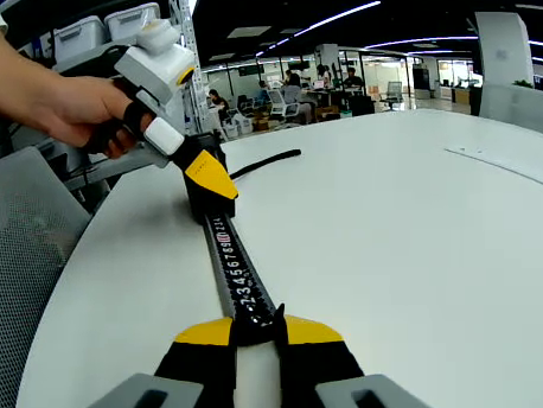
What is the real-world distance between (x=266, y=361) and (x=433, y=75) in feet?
24.43

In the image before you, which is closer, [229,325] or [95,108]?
[229,325]

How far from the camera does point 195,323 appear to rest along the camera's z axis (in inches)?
5.25

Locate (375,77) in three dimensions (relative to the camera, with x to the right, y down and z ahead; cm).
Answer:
(252.4, -301.0, 511.4)

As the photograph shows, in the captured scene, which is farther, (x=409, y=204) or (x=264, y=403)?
(x=409, y=204)

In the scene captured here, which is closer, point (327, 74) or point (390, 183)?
point (390, 183)

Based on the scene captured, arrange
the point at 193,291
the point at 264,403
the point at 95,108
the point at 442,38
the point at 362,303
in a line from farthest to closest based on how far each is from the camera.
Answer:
the point at 442,38 → the point at 95,108 → the point at 193,291 → the point at 362,303 → the point at 264,403

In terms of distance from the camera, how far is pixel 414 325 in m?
0.11

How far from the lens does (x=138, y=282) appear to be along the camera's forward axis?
0.565 feet

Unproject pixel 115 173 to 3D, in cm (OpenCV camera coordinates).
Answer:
(-71.4, -13.7, 98.7)

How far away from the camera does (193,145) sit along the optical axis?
8.44 inches

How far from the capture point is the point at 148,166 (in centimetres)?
57.8

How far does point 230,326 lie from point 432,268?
0.436 ft

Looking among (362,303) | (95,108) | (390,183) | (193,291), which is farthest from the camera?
(390,183)

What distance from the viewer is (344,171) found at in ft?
1.07

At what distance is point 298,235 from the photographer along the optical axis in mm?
206

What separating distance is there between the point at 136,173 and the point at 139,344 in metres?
0.52

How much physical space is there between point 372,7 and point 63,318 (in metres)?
5.66

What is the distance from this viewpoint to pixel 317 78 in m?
5.27

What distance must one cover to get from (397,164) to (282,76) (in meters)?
5.96

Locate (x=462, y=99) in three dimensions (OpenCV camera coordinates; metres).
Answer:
(4.590, -2.449, 4.277)

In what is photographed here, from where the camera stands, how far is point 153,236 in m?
0.24

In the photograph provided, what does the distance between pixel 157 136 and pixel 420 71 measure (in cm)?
687.2
